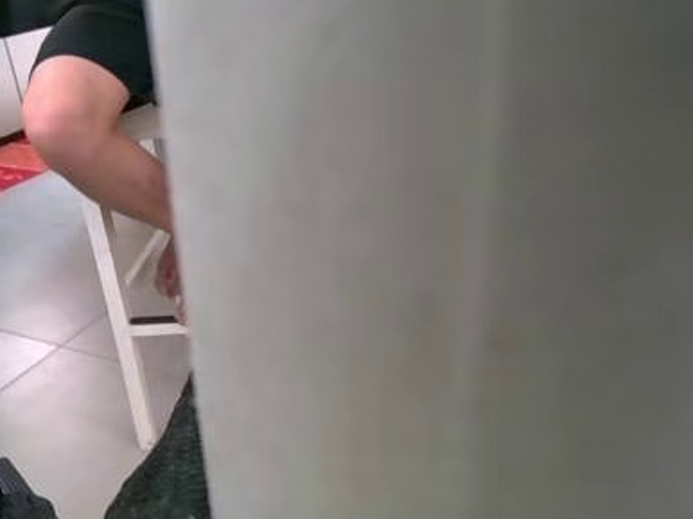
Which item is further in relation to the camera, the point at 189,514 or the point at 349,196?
the point at 189,514

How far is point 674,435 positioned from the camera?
1.96 inches

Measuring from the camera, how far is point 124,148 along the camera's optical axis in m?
0.898

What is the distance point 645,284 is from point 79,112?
913 mm

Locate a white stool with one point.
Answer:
[114, 299]

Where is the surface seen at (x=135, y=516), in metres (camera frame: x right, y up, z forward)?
(-0.020, -0.024, 0.068)

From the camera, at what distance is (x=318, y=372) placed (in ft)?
0.176

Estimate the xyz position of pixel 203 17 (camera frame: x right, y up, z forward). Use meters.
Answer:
(-0.010, 0.017, 0.051)

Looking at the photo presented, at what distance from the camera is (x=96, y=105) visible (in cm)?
87.9

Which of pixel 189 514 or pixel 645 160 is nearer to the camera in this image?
pixel 645 160

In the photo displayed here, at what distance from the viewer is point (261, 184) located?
0.052 meters

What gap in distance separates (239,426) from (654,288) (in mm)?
34

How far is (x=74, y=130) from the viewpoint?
0.874 metres

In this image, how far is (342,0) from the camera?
0.044 m

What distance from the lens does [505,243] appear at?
0.045 meters
